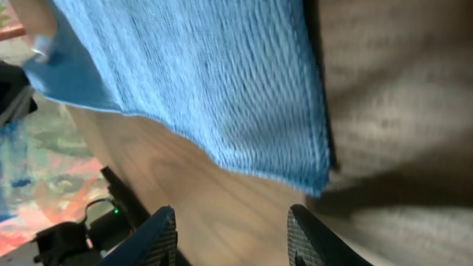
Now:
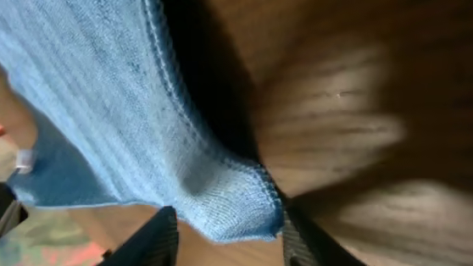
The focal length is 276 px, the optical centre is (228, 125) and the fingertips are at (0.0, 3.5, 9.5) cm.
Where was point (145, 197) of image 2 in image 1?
[148, 109]
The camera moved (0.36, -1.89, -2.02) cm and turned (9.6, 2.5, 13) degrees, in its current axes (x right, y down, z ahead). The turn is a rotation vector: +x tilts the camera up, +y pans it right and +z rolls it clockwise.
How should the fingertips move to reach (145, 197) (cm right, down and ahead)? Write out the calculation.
In image 1: (148, 109)
Lens distortion: small
Corrected for the turn = (148, 109) rotated by (-9.6, -2.5, -13) degrees = (138, 175)
Parallax in y = 175 - 197 = -22 px
Pixels from centre = 175 - 125 = 50 px
Depth = (focal length * move down - pixels from centre * move ahead) / parallax = (276 * (-1.89) - 50 * (-2.02)) / (-22) = (-521.64 - (-101)) / (-22) = -420.64 / (-22) = 19.1 cm
Right of the camera = (x - centre x) * depth / focal length = (145 - 228) * 19.1 / 276 = -5.7 cm
Down from the camera = (y - centre y) * depth / focal length = (197 - 125) * 19.1 / 276 = 5.0 cm
Offset = (right, down, depth) - fingertips = (-5.7, 5.0, 19.1) - (0.0, 3.5, 9.5) = (-5.7, 1.5, 9.6) cm
Between the fingers? no
